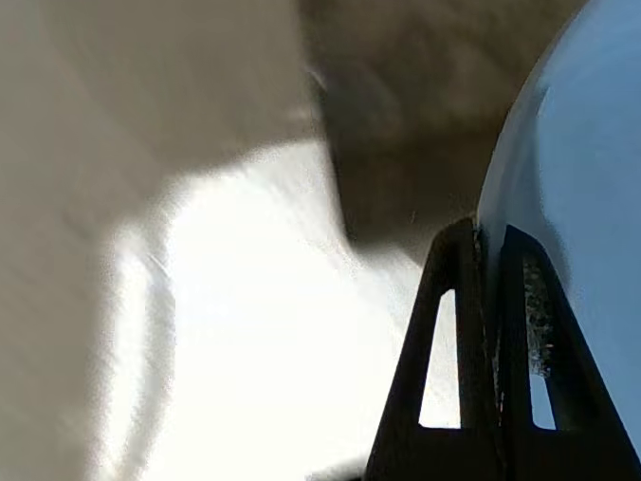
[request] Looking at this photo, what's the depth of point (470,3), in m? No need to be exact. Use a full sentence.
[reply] From the viewpoint of this photo, point (470,3) is 0.26 metres away.
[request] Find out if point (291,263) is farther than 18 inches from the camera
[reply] No.
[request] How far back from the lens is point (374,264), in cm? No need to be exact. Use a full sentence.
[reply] The depth of point (374,264) is 28 centimetres.
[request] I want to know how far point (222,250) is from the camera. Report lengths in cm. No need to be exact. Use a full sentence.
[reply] The distance between the lens and point (222,250) is 27 centimetres.
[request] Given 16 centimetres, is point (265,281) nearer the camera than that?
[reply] No.
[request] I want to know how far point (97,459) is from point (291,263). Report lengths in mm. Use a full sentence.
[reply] The distance separating point (97,459) and point (291,263) is roughly 116 millimetres.
